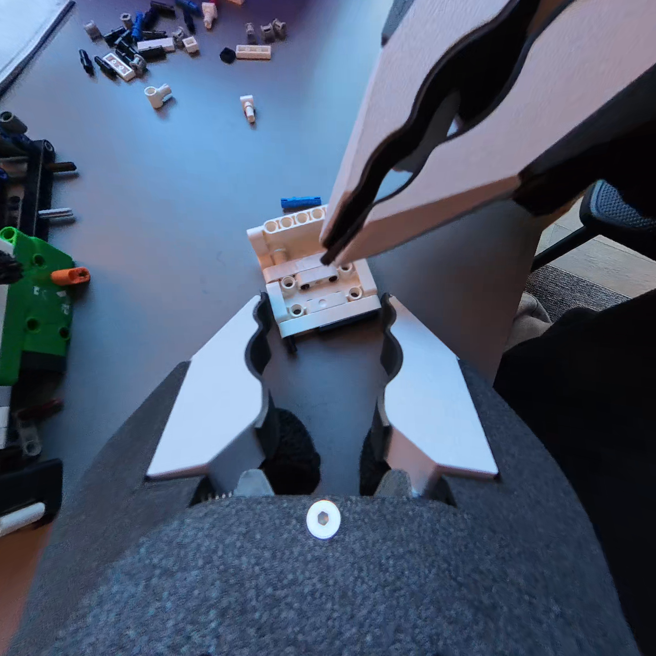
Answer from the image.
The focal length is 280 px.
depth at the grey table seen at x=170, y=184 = 16.9 centimetres
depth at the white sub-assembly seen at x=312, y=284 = 15.0 centimetres
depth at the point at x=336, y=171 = 17.4 centimetres
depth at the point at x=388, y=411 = 7.5 centimetres
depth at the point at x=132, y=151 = 17.4 centimetres
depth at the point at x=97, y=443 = 13.3 centimetres
